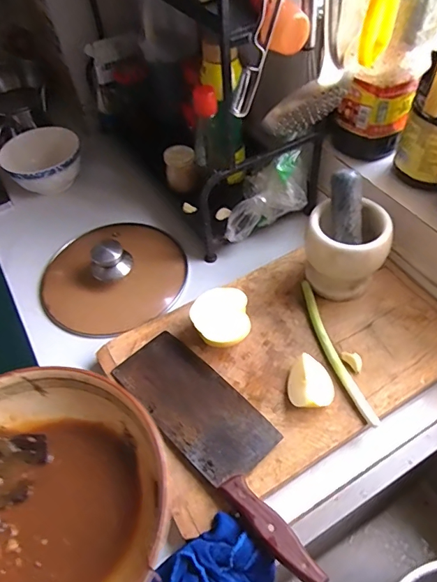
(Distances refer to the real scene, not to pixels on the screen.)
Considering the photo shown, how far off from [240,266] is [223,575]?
46.6 centimetres

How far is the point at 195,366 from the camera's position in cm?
58.3

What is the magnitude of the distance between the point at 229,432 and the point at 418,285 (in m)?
0.370

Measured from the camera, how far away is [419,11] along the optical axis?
562mm

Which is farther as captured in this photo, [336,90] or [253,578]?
[336,90]

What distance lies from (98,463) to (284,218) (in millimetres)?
529

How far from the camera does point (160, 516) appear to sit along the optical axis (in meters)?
0.309

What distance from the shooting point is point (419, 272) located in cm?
65.4

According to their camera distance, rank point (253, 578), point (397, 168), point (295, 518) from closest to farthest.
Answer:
point (253, 578) < point (295, 518) < point (397, 168)

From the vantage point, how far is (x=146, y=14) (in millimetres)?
816

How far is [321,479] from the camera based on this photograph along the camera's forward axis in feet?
1.697

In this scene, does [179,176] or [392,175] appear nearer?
[392,175]

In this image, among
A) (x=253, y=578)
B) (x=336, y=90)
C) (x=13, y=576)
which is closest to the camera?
(x=13, y=576)

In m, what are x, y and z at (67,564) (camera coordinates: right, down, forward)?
(-0.117, 0.212, 0.328)

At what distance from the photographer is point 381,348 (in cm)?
58.6

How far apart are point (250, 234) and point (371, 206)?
21.1 cm

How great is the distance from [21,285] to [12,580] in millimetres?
511

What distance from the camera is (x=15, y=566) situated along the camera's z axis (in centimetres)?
32.8

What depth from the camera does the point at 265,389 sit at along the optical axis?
559 mm

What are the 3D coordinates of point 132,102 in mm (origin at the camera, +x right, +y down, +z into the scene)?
(-183, -398, 908)

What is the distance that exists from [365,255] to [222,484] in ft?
1.084

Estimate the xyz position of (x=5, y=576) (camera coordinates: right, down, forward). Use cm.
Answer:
(-16.3, 21.9, 32.4)

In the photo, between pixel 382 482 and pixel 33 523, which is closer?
pixel 33 523
